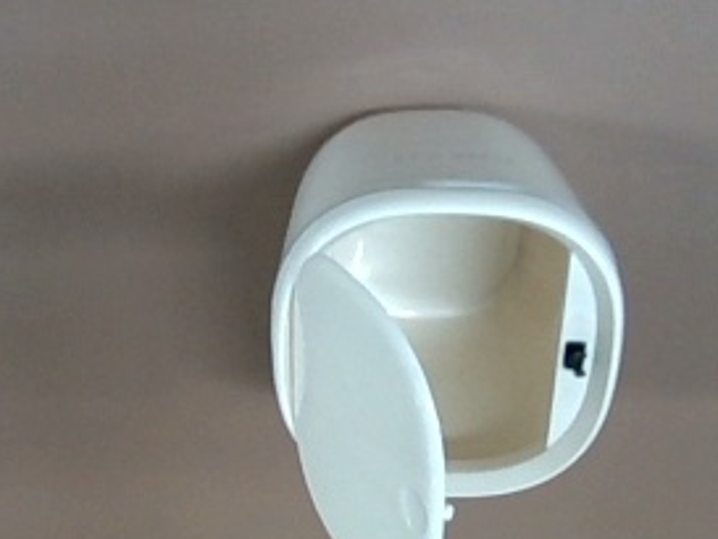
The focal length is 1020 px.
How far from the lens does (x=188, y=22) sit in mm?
470

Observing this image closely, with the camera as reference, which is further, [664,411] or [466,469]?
[664,411]

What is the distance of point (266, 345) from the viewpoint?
546mm

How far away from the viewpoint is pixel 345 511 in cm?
37.2

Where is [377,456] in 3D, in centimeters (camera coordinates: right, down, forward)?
(0.6, 6.4, 35.0)

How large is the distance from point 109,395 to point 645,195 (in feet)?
0.999

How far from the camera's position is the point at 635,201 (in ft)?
1.677

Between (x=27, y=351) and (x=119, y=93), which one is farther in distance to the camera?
(x=27, y=351)

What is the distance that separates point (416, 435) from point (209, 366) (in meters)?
0.257

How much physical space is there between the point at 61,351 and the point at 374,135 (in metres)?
0.222

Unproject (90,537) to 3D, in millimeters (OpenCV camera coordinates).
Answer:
(-163, 163, 606)

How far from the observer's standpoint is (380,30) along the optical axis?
0.473 m

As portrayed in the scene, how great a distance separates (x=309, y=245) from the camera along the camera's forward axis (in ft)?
1.238

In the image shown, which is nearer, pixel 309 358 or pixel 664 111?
pixel 309 358

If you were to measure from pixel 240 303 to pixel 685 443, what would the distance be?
257mm

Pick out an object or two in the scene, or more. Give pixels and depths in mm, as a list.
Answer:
- trash can (458,187): 379 mm
- lid (372,443): 353 mm

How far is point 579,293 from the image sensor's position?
388 millimetres

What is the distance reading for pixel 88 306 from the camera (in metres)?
0.536
